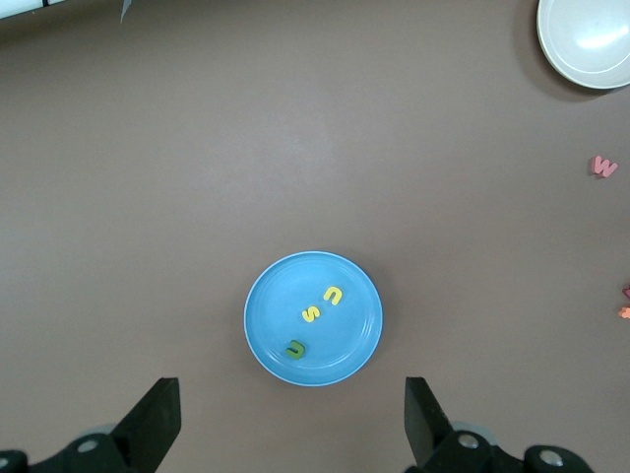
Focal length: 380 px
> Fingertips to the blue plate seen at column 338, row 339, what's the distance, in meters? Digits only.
0.412
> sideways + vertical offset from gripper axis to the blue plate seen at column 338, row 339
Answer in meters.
0.039 to the right and 0.119 down
